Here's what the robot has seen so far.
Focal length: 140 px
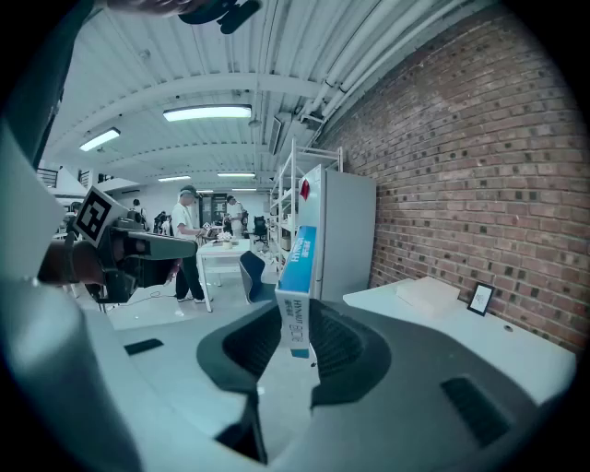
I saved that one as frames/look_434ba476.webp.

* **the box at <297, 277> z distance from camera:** 0.1 m
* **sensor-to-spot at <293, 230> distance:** 1.4 m
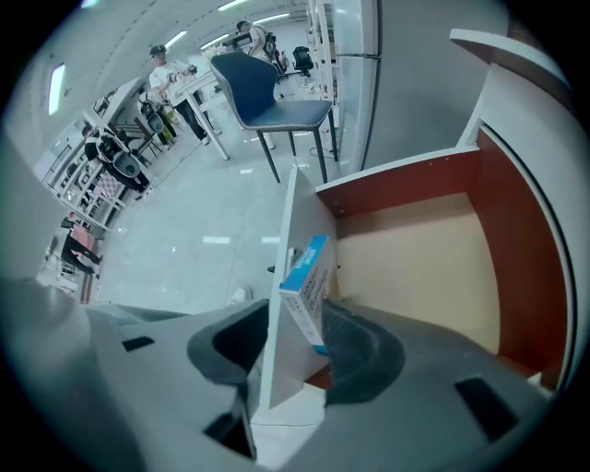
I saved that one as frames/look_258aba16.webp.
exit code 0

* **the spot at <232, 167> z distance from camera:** 1.2 m
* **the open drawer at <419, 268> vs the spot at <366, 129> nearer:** the open drawer at <419, 268>
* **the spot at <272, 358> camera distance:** 0.1 m
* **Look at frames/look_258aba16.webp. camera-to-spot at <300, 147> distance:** 1.1 m
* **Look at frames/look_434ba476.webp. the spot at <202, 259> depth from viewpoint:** 1.3 m
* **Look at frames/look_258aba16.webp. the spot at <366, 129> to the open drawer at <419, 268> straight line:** 0.5 m
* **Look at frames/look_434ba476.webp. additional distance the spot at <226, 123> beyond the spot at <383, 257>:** 0.9 m
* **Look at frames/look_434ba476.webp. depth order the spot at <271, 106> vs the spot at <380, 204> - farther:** the spot at <271, 106>
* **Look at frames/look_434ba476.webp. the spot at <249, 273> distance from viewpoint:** 1.2 m
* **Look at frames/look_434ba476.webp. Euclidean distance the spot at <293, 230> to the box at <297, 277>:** 1.3 m
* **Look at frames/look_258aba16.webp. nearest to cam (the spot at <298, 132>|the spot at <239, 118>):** the spot at <239, 118>
